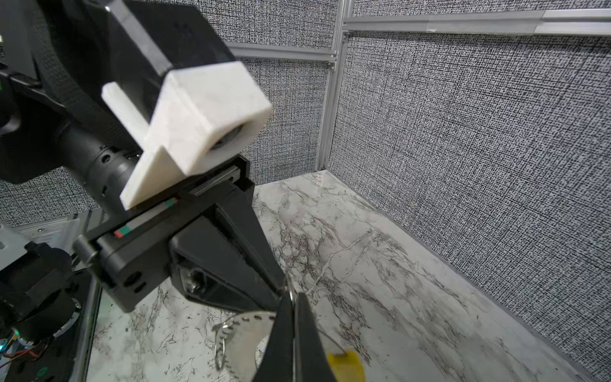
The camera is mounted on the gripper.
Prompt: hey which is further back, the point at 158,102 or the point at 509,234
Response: the point at 509,234

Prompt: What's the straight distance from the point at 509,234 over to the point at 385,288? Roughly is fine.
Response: 282 millimeters

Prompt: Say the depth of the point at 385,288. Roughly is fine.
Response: 464 millimeters

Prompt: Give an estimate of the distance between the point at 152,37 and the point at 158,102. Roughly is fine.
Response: 16 millimeters

